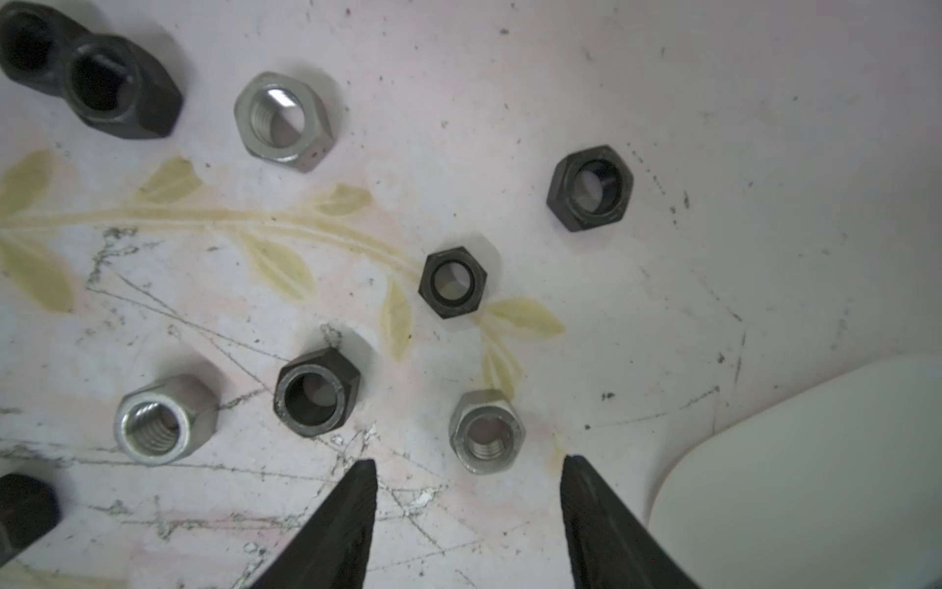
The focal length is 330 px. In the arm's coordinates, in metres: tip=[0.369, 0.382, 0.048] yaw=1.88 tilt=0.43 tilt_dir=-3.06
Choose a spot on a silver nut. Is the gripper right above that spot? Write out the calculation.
Silver nut: pixel (486, 431)
Spot straight below the gripper: (462, 446)
Gap right in the picture ≈ 0.010 m
Gap up in the picture ≈ 0.001 m
Picture right, in the arm's axes = (cos(yaw), sin(yaw)) = (cos(1.88), sin(1.88)) = (-0.304, 0.953)
Picture up, in the arm's axes = (-sin(yaw), cos(yaw)) = (-0.953, -0.304)
Move = gap right × picture right + gap up × picture up = 0.010 × (-0.304, 0.953) + 0.001 × (-0.953, -0.304) = (-0.004, 0.009) m
Goal = tip + move = (0.369, 0.382) + (-0.004, 0.009) = (0.365, 0.391) m
Distance to move = √((-0.004)² + 0.009²) = 0.010 m
Lined up (within 0.02 m)? 0.010 < 0.02, so yes
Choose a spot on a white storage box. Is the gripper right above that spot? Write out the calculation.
White storage box: pixel (816, 459)
Spot straight below the gripper: (462, 446)
Gap right in the picture ≈ 0.142 m
Gap up in the picture ≈ -0.013 m
Picture right, in the arm's axes = (cos(yaw), sin(yaw)) = (cos(1.88), sin(1.88)) = (-0.304, 0.953)
Picture up, in the arm's axes = (-sin(yaw), cos(yaw)) = (-0.953, -0.304)
Move = gap right × picture right + gap up × picture up = 0.142 × (-0.304, 0.953) + (-0.013) × (-0.953, -0.304) = (-0.031, 0.139) m
Goal = tip + move = (0.369, 0.382) + (-0.031, 0.139) = (0.338, 0.521) m
Distance to move = √((-0.031)² + 0.139²) = 0.142 m
Lined up (within 0.02 m)? 0.142 ≥ 0.02, so no
